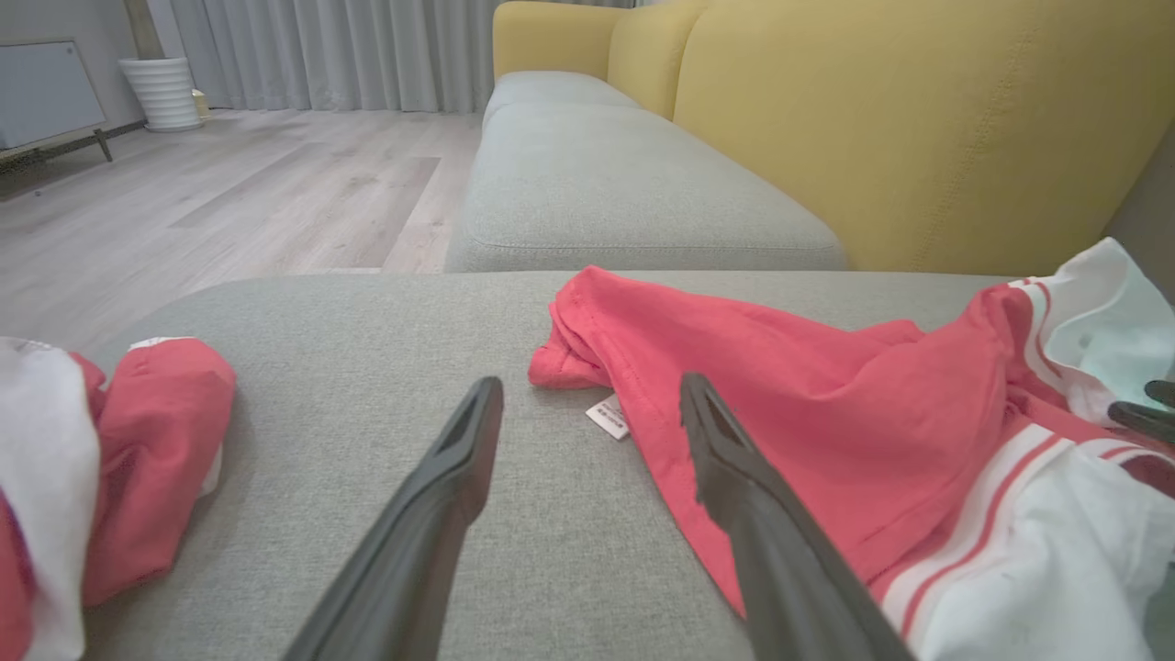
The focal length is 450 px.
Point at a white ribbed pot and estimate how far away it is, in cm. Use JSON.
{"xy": [166, 91], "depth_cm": 237.6}
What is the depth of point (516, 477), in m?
0.209
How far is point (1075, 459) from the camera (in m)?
0.186
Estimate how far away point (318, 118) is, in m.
2.915
